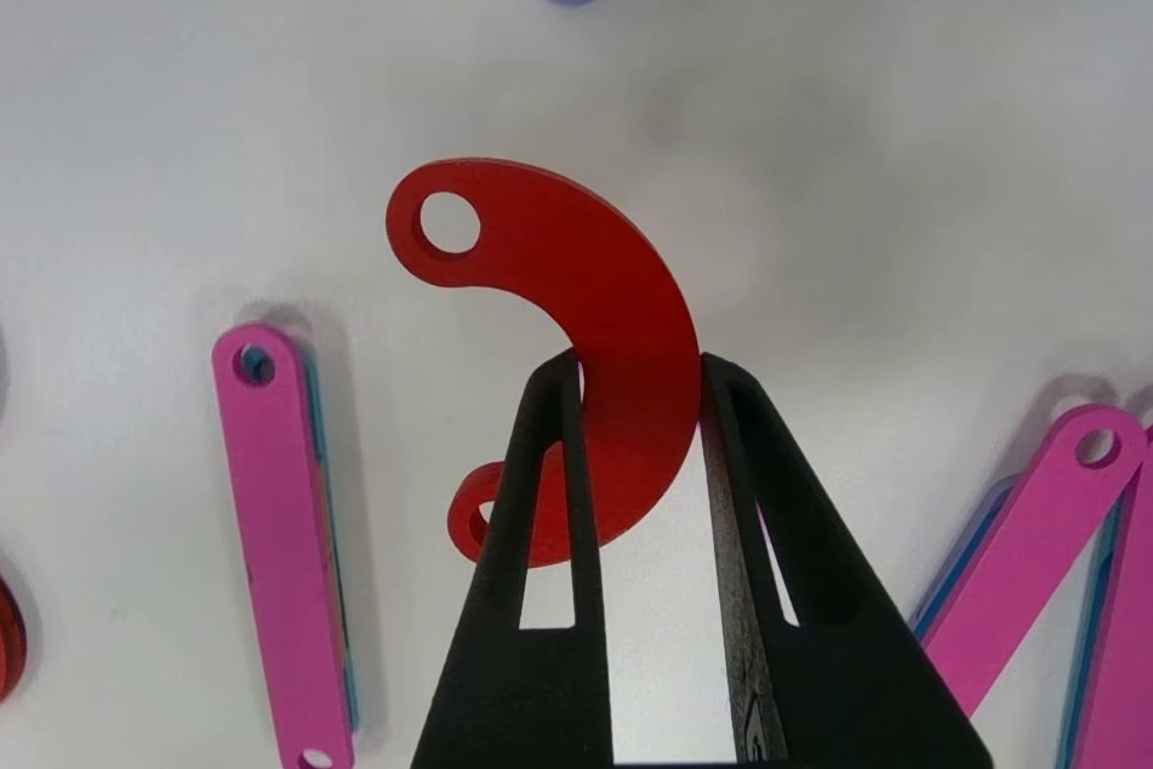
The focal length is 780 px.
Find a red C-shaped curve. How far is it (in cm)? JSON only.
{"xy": [594, 346], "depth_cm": 12.3}
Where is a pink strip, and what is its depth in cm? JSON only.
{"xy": [285, 552], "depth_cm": 19.1}
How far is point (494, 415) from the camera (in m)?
0.185
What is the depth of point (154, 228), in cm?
17.5
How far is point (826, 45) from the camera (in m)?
0.155
